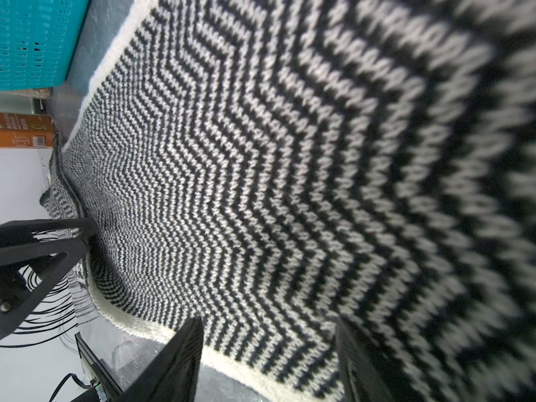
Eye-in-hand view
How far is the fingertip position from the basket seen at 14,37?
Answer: 33.8 centimetres
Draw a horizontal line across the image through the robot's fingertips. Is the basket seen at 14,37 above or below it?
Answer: above
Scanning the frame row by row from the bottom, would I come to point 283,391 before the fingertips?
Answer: yes
